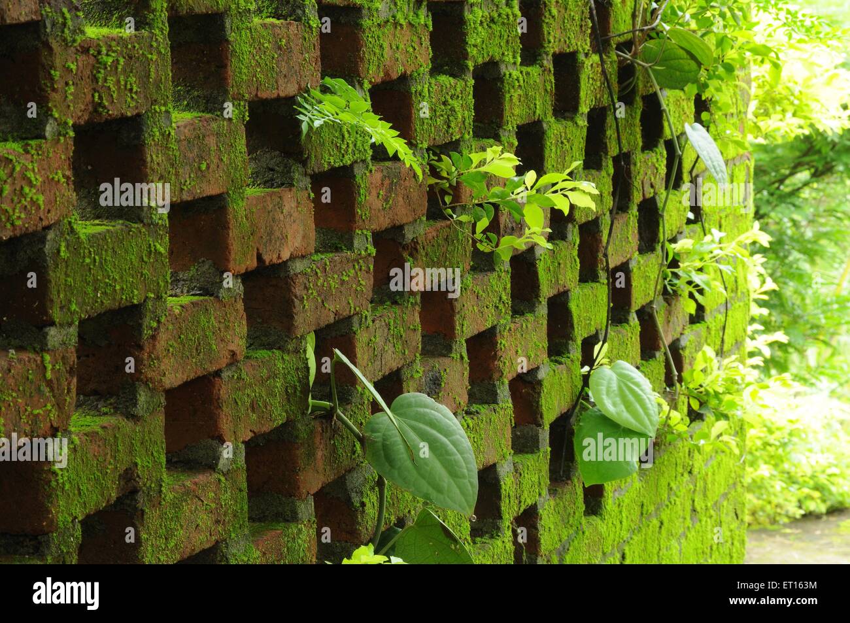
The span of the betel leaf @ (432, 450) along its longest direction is 0.5 ft.
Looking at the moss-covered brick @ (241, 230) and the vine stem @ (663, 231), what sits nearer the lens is the moss-covered brick.
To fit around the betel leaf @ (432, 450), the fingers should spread 0.3 ft.
